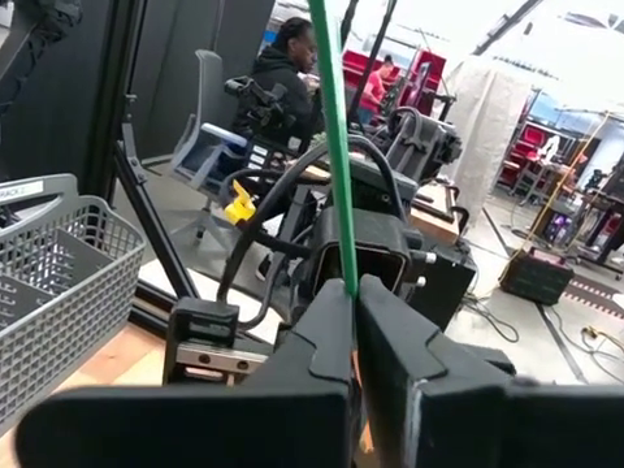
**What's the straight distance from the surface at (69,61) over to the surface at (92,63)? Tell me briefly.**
Just about 7.0 cm.

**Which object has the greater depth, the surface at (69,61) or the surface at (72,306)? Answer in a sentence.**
The surface at (69,61) is further.

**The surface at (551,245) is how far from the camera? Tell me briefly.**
Approximately 469.5 cm.

